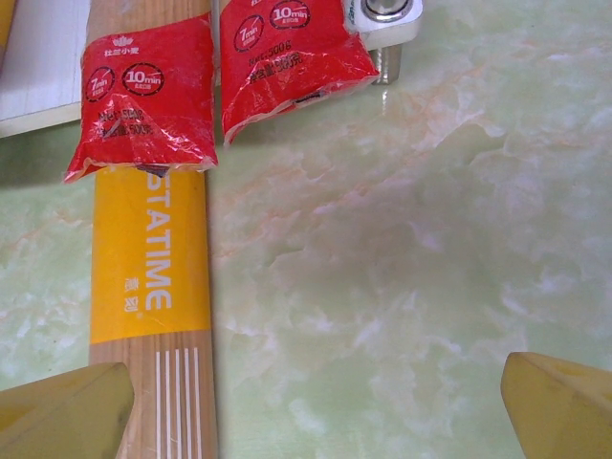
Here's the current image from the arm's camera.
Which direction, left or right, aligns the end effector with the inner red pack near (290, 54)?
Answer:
left
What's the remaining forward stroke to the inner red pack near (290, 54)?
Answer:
12.8 cm
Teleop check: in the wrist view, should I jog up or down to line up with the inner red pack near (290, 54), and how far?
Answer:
up: 7.4 cm
